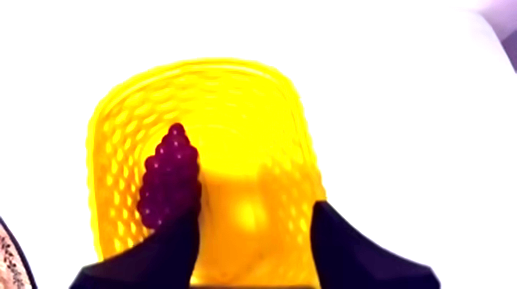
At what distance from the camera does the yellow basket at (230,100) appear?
30.3 centimetres

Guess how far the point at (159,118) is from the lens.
29.4 centimetres

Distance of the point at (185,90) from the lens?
27.5 centimetres

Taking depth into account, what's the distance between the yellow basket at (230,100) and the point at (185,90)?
4.9 centimetres

